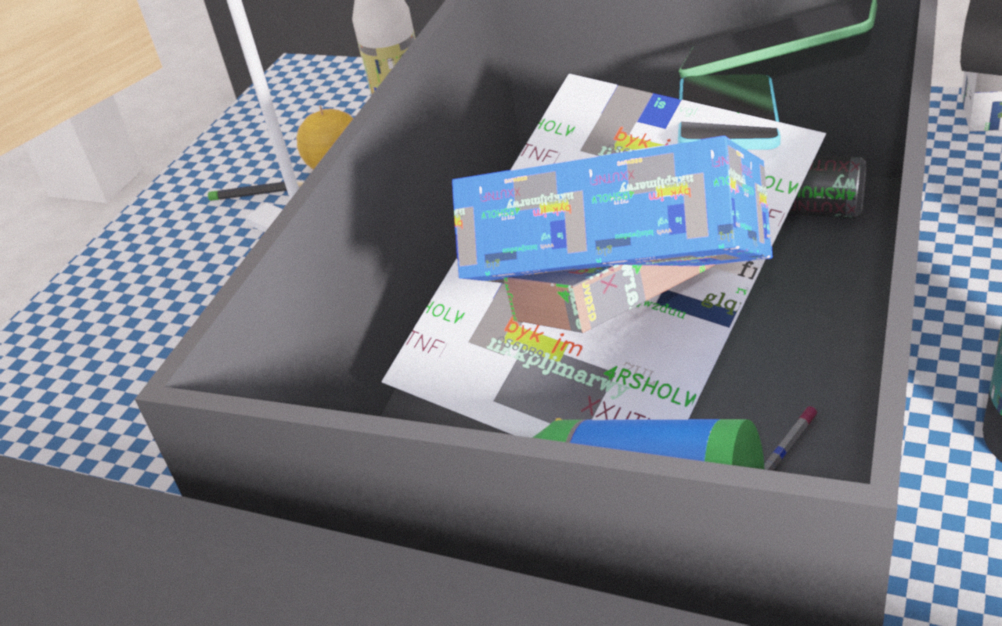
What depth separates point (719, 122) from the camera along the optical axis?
832mm

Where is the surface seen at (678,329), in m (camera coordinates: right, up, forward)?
(0.119, -0.011, 0.750)

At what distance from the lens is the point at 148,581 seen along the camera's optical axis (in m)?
0.53

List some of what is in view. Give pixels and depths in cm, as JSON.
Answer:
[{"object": "phone", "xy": [780, 37], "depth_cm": 91.7}, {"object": "box", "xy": [615, 212], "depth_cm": 63.9}]

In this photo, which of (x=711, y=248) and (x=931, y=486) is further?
(x=931, y=486)

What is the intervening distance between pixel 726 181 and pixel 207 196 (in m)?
0.72

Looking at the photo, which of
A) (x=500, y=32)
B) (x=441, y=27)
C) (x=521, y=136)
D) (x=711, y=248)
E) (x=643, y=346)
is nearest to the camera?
(x=711, y=248)

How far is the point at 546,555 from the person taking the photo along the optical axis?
593 mm

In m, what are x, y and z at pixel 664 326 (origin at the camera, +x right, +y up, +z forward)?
(0.111, -0.009, 0.754)

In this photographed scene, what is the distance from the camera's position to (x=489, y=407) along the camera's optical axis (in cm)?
75.5

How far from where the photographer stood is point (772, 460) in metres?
0.79

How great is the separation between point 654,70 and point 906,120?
23.1 centimetres

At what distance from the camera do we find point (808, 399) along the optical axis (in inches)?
33.20

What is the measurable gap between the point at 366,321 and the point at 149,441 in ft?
0.72

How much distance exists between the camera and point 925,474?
2.548ft

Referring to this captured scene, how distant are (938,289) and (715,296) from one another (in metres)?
0.27

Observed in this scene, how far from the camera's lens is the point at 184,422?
61.9 centimetres

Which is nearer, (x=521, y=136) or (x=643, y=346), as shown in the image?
(x=643, y=346)
